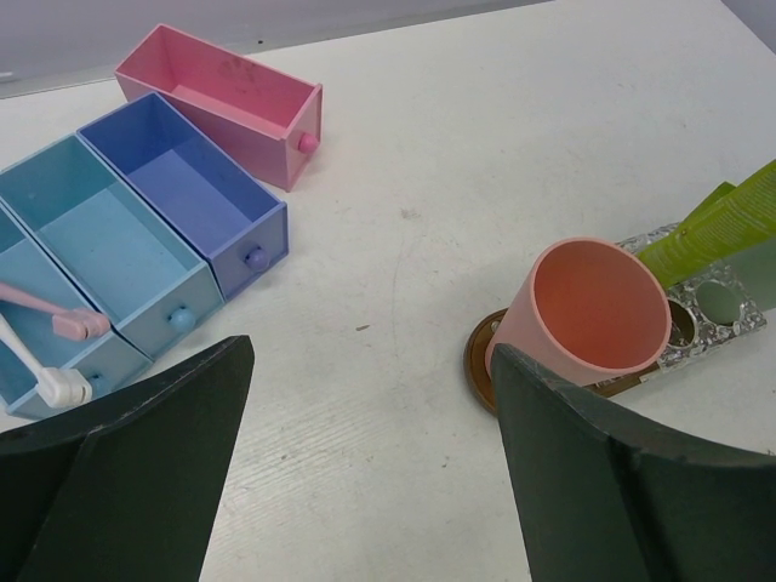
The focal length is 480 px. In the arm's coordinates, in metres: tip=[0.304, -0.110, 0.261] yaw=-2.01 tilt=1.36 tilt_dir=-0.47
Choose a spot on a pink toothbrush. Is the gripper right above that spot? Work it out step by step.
Pink toothbrush: at (79, 324)
Going straight down, the gripper lands at: (339, 462)
Error right in the picture ≈ -0.169 m
Error up in the picture ≈ 0.063 m
Picture right, in the arm's axes = (cos(yaw), sin(yaw)) = (cos(-2.01), sin(-2.01)) = (-0.425, -0.905)
Picture up, in the arm's axes = (-sin(yaw), cos(yaw)) = (0.905, -0.425)
Move = error right × picture right + error up × picture up = -0.169 × (-0.425, -0.905) + 0.063 × (0.905, -0.425) = (0.129, 0.126) m
Target = tip + move = (0.304, -0.110) + (0.129, 0.126) = (0.433, 0.016) m
Length of the move = √(0.129² + 0.126²) = 0.180 m
Lined up (within 0.02 m)? 0.180 ≥ 0.02, so no
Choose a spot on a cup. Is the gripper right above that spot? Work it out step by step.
Cup: at (588, 314)
Going straight down, the gripper lands at: (339, 462)
Error right in the picture ≈ 0.172 m
Error up in the picture ≈ 0.094 m
Picture right, in the arm's axes = (cos(yaw), sin(yaw)) = (cos(-2.01), sin(-2.01)) = (-0.425, -0.905)
Picture up, in the arm's axes = (-sin(yaw), cos(yaw)) = (0.905, -0.425)
Move = error right × picture right + error up × picture up = 0.172 × (-0.425, -0.905) + 0.094 × (0.905, -0.425) = (0.012, -0.196) m
Target = tip + move = (0.304, -0.110) + (0.012, -0.196) = (0.316, -0.306) m
Length of the move = √(0.012² + (-0.196)²) = 0.196 m
Lined up (within 0.02 m)? 0.196 ≥ 0.02, so no
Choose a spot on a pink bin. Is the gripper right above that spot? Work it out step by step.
Pink bin: at (255, 109)
Going straight down, the gripper lands at: (339, 462)
Error right in the picture ≈ -0.105 m
Error up in the picture ≈ 0.336 m
Picture right, in the arm's axes = (cos(yaw), sin(yaw)) = (cos(-2.01), sin(-2.01)) = (-0.425, -0.905)
Picture up, in the arm's axes = (-sin(yaw), cos(yaw)) = (0.905, -0.425)
Move = error right × picture right + error up × picture up = -0.105 × (-0.425, -0.905) + 0.336 × (0.905, -0.425) = (0.349, -0.048) m
Target = tip + move = (0.304, -0.110) + (0.349, -0.048) = (0.653, -0.158) m
Length of the move = √(0.349² + (-0.048)²) = 0.352 m
Lined up (within 0.02 m)? 0.352 ≥ 0.02, so no
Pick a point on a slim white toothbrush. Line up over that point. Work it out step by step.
Slim white toothbrush: at (63, 388)
Going straight down, the gripper lands at: (339, 462)
Error right in the picture ≈ -0.166 m
Error up in the picture ≈ 0.022 m
Picture right, in the arm's axes = (cos(yaw), sin(yaw)) = (cos(-2.01), sin(-2.01)) = (-0.425, -0.905)
Picture up, in the arm's axes = (-sin(yaw), cos(yaw)) = (0.905, -0.425)
Move = error right × picture right + error up × picture up = -0.166 × (-0.425, -0.905) + 0.022 × (0.905, -0.425) = (0.090, 0.141) m
Target = tip + move = (0.304, -0.110) + (0.090, 0.141) = (0.394, 0.031) m
Length of the move = √(0.090² + 0.141²) = 0.167 m
Lined up to begin with (within 0.02 m)? 0.167 ≥ 0.02, so no
